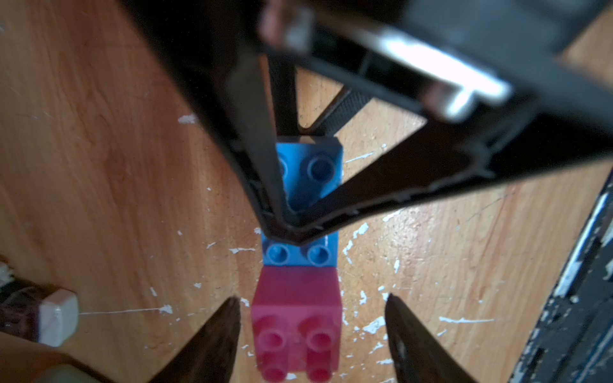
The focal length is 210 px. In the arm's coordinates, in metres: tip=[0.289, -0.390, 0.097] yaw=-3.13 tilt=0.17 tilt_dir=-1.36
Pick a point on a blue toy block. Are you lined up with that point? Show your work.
Blue toy block: at (300, 265)
Where the gripper would land: (310, 306)
Offset right in the image ≈ -0.004 m
Offset up in the image ≈ 0.023 m
Image right, in the arm's axes = (cos(yaw), sin(yaw)) = (cos(-3.13), sin(-3.13)) = (-1.000, -0.012)
Image up, in the arm's axes = (-sin(yaw), cos(yaw)) = (0.012, -1.000)
Move = offset right * image right + offset up * image up = -0.004 * (-1.000, -0.012) + 0.023 * (0.012, -1.000) = (0.004, -0.023) m
Goal = tip + move = (0.289, -0.390) + (0.004, -0.023) = (0.293, -0.413) m
Length of the move = sqrt(0.004^2 + (-0.023)^2) = 0.023 m
Lined up (within 0.02 m)? 0.023 >= 0.02, so no
